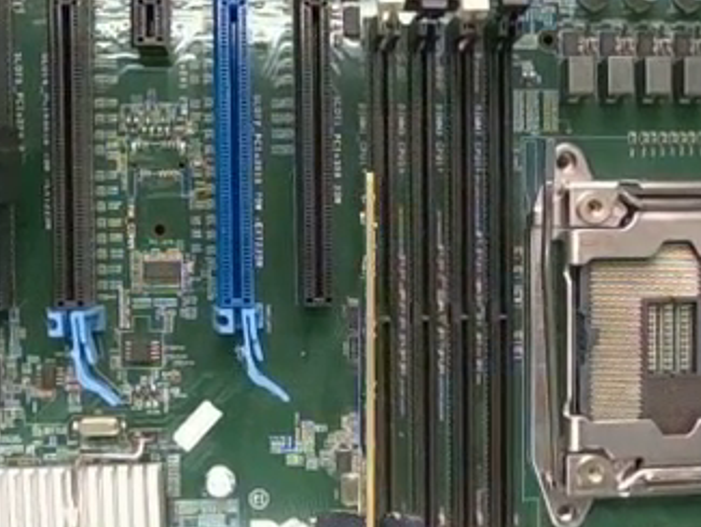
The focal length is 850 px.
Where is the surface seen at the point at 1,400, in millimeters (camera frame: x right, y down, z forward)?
(-90, 35, 213)

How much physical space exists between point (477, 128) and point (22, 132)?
11.8cm

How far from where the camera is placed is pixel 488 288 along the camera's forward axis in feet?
0.738

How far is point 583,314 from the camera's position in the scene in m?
0.227

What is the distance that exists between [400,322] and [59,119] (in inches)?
3.96

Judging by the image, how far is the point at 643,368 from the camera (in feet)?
0.752

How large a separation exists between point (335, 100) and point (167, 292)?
66 millimetres

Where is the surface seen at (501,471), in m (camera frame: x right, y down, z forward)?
(0.040, 0.055, 0.225)

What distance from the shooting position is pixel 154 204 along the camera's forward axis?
21.7 cm

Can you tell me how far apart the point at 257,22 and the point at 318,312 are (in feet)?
0.250

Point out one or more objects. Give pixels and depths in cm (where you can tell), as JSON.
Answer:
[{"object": "ram", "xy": [369, 381]}, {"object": "motherboard", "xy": [165, 141], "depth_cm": 21.7}, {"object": "empty CPU socket", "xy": [669, 327], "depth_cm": 23.1}]

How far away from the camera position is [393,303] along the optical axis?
8.74 inches

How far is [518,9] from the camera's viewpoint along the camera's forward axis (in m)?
0.210

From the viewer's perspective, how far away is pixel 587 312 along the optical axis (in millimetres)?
228

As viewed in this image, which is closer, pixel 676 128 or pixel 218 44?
pixel 218 44

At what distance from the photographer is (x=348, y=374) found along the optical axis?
0.223 m
